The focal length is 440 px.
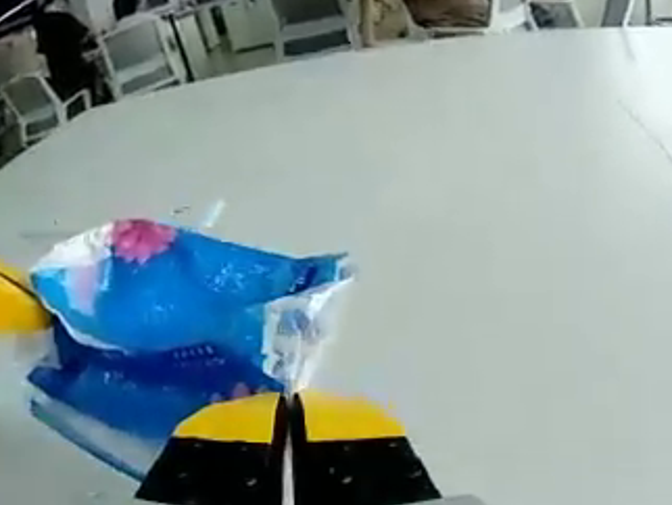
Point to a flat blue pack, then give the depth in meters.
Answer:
(99, 407), 0.143 meters

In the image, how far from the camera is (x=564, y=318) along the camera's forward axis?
0.23m

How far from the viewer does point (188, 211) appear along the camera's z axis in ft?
1.42

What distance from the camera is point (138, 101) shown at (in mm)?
947

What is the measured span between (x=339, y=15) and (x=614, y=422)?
2.40 metres

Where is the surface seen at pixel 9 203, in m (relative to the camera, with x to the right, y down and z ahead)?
(-0.555, -0.068, 0.601)

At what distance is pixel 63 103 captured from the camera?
257.5cm

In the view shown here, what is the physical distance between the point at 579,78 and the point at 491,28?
1.27m

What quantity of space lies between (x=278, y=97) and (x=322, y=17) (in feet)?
5.90

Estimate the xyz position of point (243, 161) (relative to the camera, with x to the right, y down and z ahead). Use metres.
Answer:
(-0.110, -0.108, 0.507)

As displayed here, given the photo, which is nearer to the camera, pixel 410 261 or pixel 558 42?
pixel 410 261

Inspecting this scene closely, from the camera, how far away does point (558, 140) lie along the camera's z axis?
0.39 meters

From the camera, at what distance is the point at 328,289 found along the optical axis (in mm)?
149

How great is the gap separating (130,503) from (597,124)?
1.635 feet

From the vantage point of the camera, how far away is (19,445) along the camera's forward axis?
0.720 feet

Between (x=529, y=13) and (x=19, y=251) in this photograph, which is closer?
(x=19, y=251)

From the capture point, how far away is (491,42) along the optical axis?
2.354ft
